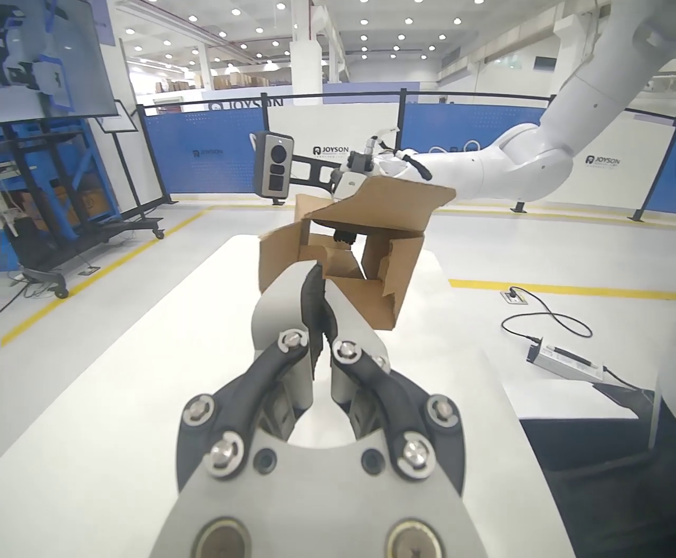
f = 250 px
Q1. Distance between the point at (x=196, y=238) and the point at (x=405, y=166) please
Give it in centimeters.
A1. 242.3 cm

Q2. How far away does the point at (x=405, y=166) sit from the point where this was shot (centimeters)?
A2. 33.9 cm

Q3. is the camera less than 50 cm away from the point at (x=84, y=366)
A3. no

